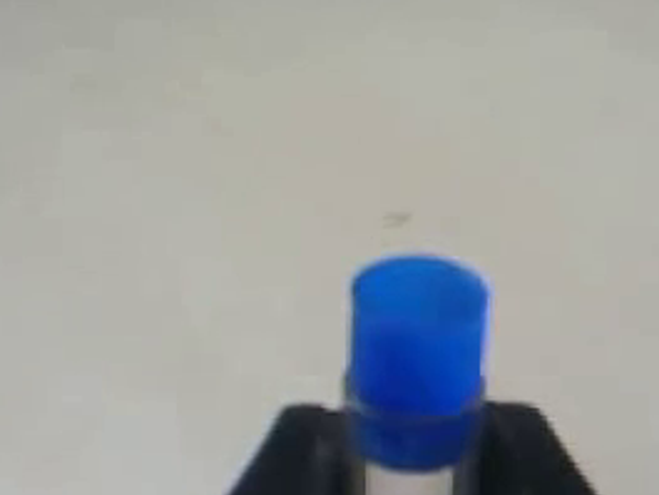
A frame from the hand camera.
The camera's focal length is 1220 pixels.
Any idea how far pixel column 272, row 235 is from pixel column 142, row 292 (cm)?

4.7 cm.

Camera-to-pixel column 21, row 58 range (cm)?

53.9 cm.

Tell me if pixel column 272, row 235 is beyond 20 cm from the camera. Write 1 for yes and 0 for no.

1

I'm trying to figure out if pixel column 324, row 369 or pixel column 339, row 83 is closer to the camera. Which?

Pixel column 324, row 369.

